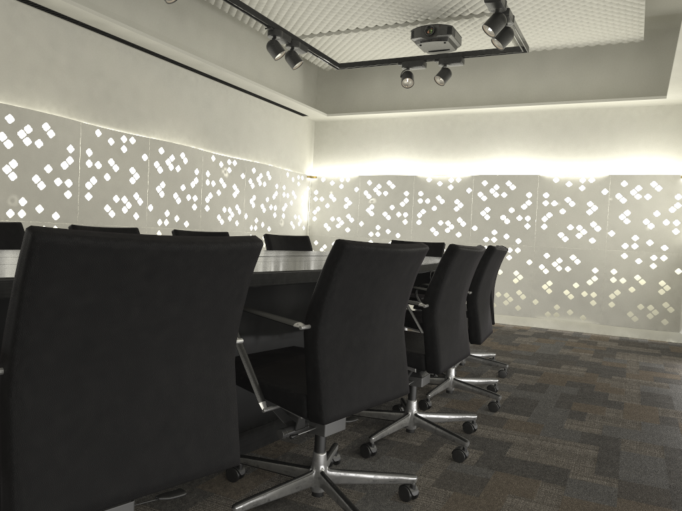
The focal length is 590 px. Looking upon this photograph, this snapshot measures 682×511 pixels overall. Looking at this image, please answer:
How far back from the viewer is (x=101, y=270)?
2.87ft

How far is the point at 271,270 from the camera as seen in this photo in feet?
5.49

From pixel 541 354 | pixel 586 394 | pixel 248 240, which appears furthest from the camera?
pixel 541 354

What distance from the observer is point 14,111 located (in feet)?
11.0

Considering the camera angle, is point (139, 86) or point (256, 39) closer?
point (139, 86)

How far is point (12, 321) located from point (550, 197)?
16.8ft

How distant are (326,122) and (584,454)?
16.3 ft

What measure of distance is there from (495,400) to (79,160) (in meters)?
2.90

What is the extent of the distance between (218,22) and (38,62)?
72.7 inches

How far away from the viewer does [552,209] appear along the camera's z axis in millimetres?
5322

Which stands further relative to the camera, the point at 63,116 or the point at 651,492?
the point at 63,116

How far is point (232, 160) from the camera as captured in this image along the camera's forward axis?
5209 mm

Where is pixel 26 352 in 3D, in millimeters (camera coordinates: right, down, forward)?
(-454, 141, 854)

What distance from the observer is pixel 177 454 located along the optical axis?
1036 mm

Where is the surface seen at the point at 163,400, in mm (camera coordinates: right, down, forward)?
(-303, 249, 1009)

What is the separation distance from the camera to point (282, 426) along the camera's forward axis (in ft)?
7.21

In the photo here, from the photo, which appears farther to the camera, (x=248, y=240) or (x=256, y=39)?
(x=256, y=39)

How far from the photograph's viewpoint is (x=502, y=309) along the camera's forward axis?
551cm

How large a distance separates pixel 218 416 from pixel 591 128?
16.7 feet

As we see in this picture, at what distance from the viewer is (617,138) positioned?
5.21 m

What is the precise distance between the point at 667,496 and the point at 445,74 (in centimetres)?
311

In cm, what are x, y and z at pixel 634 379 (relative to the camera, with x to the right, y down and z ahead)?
(174, 74, 350)

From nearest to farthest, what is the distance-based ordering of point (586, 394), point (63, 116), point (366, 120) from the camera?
1. point (586, 394)
2. point (63, 116)
3. point (366, 120)
